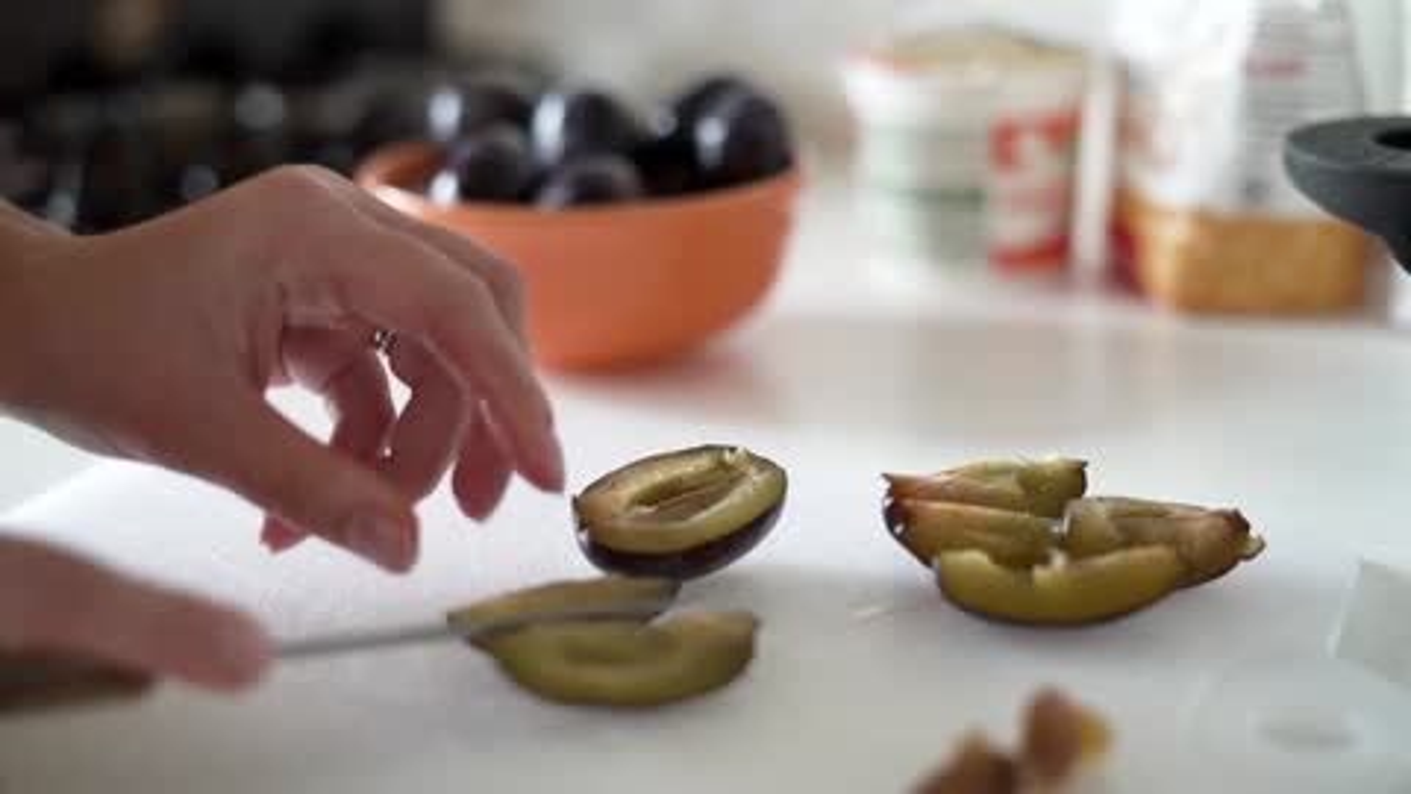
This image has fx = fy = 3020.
**Question:** Before the grasp: does the white container with red label near x=971, y=148 fit within a 0.2 metres grip aperture?
**Answer:** Yes

**Question:** Which is larger in absolute terms, the orange bowl or the white jar lid?
**Answer:** The orange bowl

**Question:** how far away is the orange bowl near x=615, y=260 from the white container with red label near x=971, y=148
**Answer:** Roughly 0.19 metres

